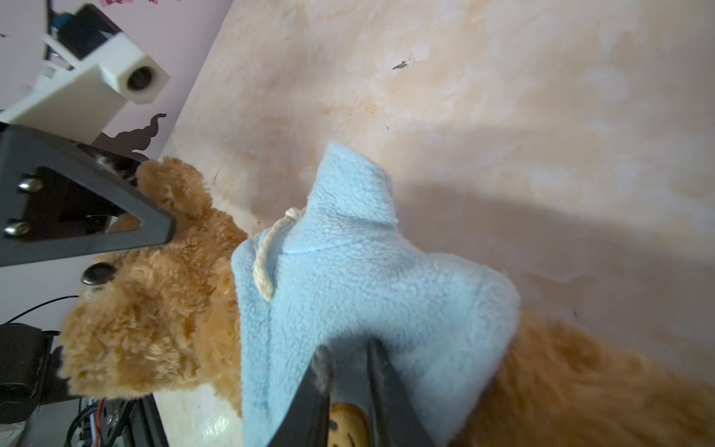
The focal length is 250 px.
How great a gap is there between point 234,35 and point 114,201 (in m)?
0.48

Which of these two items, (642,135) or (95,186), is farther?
(95,186)

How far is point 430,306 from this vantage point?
0.08 metres

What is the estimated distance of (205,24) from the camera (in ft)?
1.96

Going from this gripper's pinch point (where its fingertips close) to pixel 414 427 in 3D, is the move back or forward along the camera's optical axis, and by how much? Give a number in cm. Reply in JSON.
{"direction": "back", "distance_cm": 3.7}

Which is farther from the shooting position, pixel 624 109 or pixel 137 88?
pixel 137 88

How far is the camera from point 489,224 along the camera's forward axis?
0.490 ft

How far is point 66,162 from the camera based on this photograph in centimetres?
14.5

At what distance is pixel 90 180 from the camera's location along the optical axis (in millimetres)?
149

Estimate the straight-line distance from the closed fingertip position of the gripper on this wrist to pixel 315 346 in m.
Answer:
0.01

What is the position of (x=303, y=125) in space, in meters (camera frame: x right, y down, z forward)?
(-0.049, -0.091, 0.282)

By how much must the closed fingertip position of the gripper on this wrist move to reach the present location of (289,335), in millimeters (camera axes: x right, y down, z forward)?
(-22, -5, 4)

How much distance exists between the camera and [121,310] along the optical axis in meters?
0.14

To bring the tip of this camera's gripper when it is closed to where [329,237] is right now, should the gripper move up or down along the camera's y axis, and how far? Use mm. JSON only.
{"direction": "up", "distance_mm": 41}

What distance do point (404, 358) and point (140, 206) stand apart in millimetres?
170

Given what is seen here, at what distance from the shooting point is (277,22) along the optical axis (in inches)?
15.86

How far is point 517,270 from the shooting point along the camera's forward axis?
0.444 ft

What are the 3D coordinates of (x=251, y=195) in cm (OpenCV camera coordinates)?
(-11.4, -1.9, 30.1)

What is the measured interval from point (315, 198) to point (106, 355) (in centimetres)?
14.2

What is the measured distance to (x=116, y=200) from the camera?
0.505 ft

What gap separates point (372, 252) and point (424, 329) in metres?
0.03

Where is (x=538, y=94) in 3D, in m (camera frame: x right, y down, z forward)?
(0.118, -0.068, 0.154)

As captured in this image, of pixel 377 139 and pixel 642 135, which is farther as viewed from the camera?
pixel 377 139

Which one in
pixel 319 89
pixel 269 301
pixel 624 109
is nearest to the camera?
pixel 269 301

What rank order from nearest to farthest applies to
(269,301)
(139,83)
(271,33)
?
(269,301)
(139,83)
(271,33)

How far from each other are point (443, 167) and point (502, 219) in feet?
0.16

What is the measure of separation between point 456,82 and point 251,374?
0.21 meters
